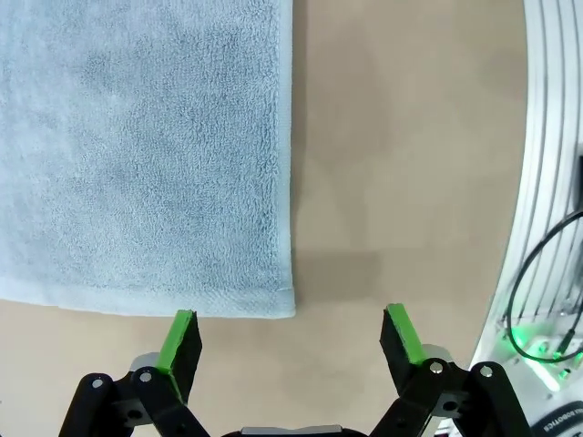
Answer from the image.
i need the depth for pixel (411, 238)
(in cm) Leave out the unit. 16.1
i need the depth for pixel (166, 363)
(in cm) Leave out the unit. 9.9
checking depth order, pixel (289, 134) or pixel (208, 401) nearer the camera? pixel (289, 134)
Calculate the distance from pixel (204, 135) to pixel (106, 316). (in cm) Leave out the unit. 13.3
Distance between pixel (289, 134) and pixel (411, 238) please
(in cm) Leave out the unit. 8.0
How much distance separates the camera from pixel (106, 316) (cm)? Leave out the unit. 18.5
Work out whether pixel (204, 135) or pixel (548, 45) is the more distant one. pixel (548, 45)
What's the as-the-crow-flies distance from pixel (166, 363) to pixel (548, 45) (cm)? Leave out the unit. 41.7
